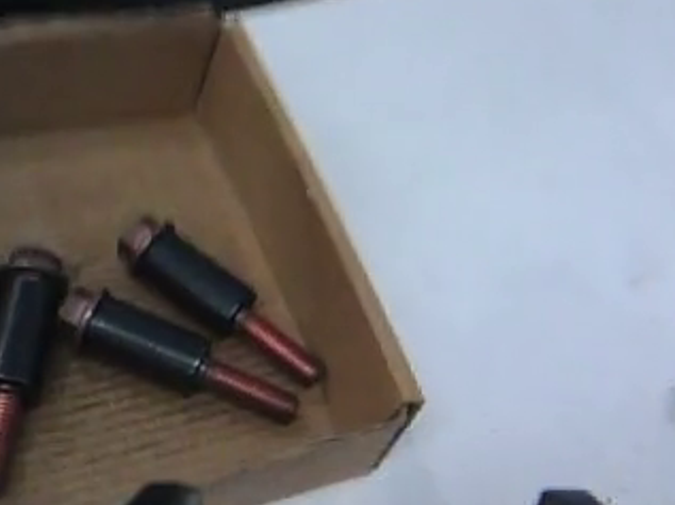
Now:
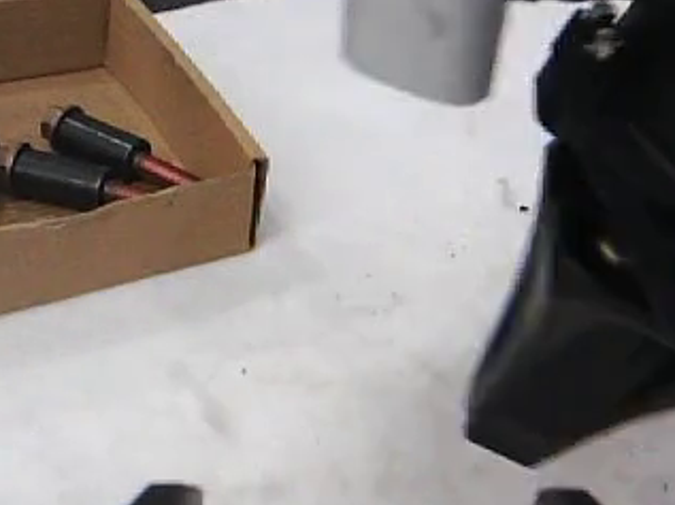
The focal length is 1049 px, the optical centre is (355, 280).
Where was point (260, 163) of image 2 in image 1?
[413, 405]
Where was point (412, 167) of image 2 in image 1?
[562, 329]
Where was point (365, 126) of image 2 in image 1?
[508, 250]
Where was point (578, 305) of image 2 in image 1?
out of view
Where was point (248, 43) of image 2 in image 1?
[368, 80]
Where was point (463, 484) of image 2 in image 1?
out of view
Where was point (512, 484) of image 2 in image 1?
out of view
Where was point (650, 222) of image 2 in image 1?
out of view
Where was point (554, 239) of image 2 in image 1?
out of view
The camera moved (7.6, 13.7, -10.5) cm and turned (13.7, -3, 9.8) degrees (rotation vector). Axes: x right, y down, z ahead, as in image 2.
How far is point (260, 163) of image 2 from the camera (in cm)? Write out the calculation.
In image 1: (413, 405)
Lens distortion: small
With the camera's turn undone = (413, 405) rotated by (-13.7, 3, -9.8) degrees = (518, 654)
Disparity in y = 654 - 163 = 491 px
Pixels from centre = 654 - 280 = 374 px
Depth = (focal length * move down - pixels from centre * move ahead) / disparity = (1049 * 13.7 - 374 * (-10.5)) / 491 = (14371.3 - (-3927)) / 491 = 18298.3 / 491 = 37.3 cm
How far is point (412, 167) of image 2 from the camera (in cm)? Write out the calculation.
In image 1: (562, 329)
Lens distortion: small
With the camera's turn undone = (562, 329) rotated by (-13.7, 3, -9.8) degrees = (656, 546)
Disparity in y = 546 - 167 = 379 px
Pixels from centre = 546 - 280 = 266 px
Depth = (focal length * move down - pixels from centre * move ahead) / disparity = (1049 * 13.7 - 266 * (-10.5)) / 379 = (14371.3 - (-2793)) / 379 = 17164.3 / 379 = 45.3 cm
